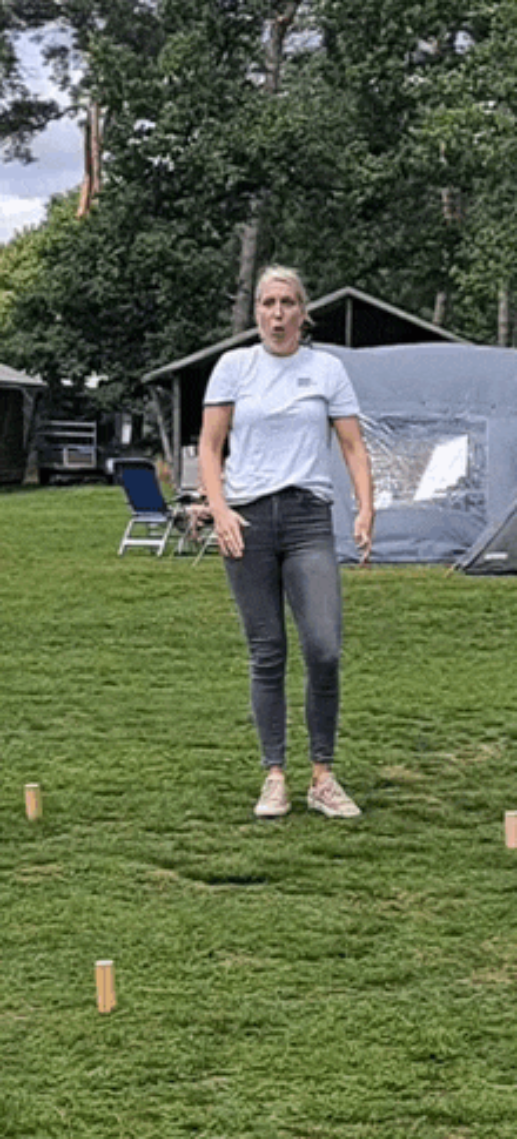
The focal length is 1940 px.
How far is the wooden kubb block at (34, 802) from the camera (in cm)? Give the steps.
Edge pixels: (32, 783), (34, 821)
True size ~ 13.6 cm
Size in pixels = sqrt((34 - 32)**2 + (821 - 783)**2) = 38 px
Distance = focal length * true size / size in pixels = 1940 * 13.6 / 38 = 694.3 cm
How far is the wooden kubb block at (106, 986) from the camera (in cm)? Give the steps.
Edge pixels: (104, 959), (106, 1014)
True size ~ 12.8 cm
Size in pixels = sqrt((106 - 104)**2 + (1014 - 959)**2) = 55 px
Distance = focal length * true size / size in pixels = 1940 * 12.8 / 55 = 451.5 cm
